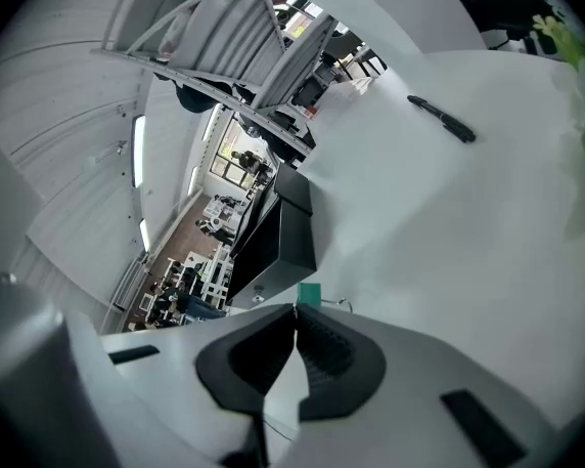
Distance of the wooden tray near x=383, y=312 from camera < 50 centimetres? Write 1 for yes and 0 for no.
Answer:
no wooden tray in view
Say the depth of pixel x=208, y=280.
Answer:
about 219.0 centimetres
